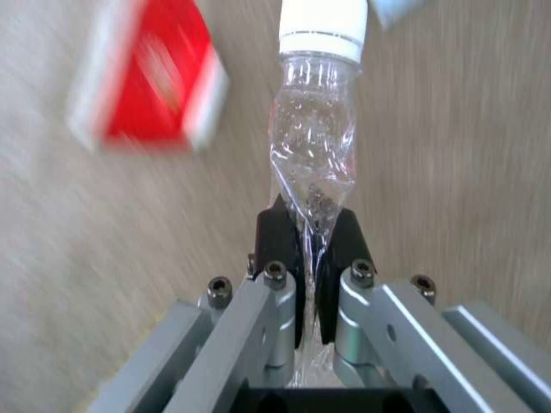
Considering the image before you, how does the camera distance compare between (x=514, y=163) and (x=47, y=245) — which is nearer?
(x=514, y=163)

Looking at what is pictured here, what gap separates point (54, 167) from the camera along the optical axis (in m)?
0.384

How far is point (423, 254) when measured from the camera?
0.204m

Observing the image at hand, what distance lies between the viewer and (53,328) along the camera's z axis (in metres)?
0.320

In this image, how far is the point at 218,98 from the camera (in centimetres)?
29.0

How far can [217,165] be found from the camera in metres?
0.287

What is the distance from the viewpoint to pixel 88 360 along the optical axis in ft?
0.956

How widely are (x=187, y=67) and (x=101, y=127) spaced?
0.089 m

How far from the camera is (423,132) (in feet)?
0.730

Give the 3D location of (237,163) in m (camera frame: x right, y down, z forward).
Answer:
(-0.038, -0.032, 0.279)

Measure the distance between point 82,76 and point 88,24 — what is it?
0.076 metres

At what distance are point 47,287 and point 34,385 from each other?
83 millimetres

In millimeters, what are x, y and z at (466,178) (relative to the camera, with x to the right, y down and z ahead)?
(143, -15, 205)

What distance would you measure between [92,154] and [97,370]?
0.669 feet

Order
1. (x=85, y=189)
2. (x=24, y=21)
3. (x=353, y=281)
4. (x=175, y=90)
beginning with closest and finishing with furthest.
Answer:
1. (x=353, y=281)
2. (x=175, y=90)
3. (x=85, y=189)
4. (x=24, y=21)

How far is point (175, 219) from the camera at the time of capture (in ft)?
0.954

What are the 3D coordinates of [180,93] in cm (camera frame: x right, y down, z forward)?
(-9.2, -8.1, 26.4)

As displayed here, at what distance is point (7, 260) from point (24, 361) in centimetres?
12.1

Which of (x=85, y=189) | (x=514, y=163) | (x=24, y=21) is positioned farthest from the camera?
(x=24, y=21)

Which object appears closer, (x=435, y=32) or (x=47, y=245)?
(x=435, y=32)

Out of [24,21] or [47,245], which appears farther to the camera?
[24,21]

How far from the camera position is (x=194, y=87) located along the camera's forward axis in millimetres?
271

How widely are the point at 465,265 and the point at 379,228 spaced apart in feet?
0.199
